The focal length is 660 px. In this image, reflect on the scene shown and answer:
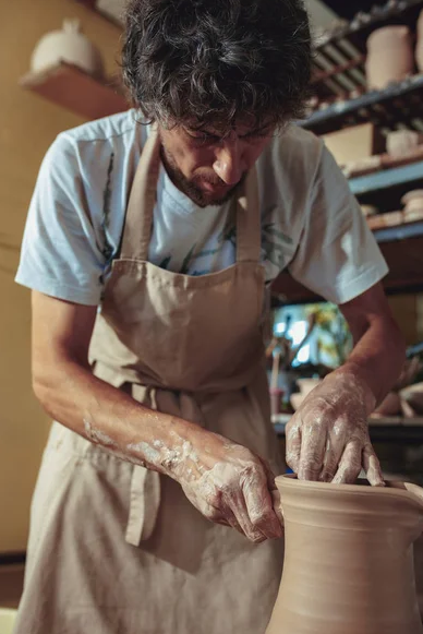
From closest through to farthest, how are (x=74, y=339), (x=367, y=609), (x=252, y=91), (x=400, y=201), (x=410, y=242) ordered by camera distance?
(x=367, y=609) < (x=252, y=91) < (x=74, y=339) < (x=410, y=242) < (x=400, y=201)

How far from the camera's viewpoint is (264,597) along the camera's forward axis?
129cm

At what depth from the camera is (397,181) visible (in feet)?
8.60

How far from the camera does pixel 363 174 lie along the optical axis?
8.97 feet

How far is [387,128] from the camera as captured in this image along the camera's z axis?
10.8ft

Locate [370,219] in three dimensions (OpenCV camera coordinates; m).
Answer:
(0.60, -0.37, 2.51)

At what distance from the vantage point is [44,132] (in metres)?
3.87

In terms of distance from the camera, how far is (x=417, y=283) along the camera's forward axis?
303 centimetres

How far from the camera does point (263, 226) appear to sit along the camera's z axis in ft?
4.68

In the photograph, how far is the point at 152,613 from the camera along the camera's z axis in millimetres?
1250

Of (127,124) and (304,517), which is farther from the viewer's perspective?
(127,124)

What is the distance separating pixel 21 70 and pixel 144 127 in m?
2.76

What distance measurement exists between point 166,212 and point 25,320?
2.53 m

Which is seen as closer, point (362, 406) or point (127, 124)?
point (362, 406)

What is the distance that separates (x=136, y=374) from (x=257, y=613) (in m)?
0.52

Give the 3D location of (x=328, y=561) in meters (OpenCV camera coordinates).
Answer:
(0.15, 0.30, 0.82)

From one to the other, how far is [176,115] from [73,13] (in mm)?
3496

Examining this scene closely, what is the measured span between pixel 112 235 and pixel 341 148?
1.85 meters

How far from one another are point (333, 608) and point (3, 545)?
302 centimetres

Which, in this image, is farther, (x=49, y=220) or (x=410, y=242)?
(x=410, y=242)

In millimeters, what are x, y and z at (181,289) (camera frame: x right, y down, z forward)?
(-60, -54, 1319)

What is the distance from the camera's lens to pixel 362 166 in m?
2.71

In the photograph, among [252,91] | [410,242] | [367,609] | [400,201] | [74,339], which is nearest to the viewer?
[367,609]
